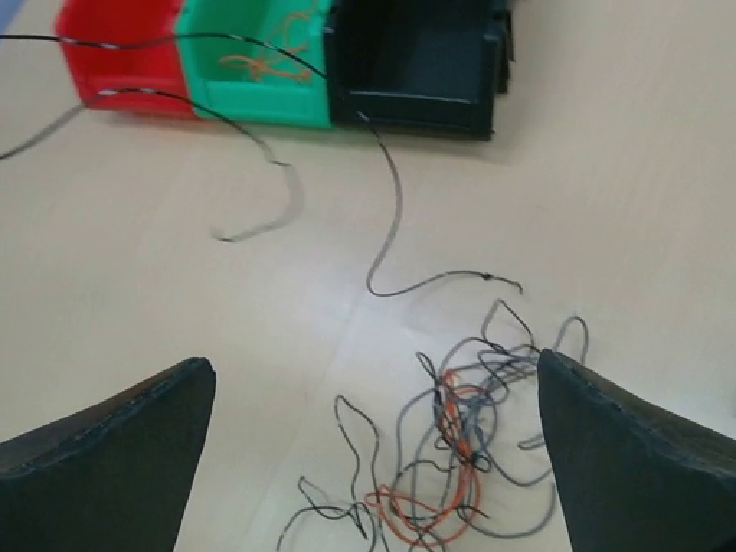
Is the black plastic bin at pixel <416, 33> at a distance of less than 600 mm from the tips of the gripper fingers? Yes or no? Yes
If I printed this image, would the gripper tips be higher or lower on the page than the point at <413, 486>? Higher
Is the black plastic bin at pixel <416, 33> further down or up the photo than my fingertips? Up
